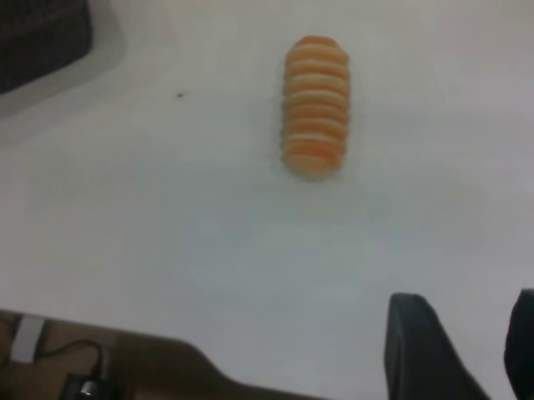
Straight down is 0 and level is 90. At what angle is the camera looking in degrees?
25 deg

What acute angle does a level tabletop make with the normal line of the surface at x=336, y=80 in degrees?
63 deg

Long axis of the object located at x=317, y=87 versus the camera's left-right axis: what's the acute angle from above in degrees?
87 deg

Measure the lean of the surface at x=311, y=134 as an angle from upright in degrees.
88 deg

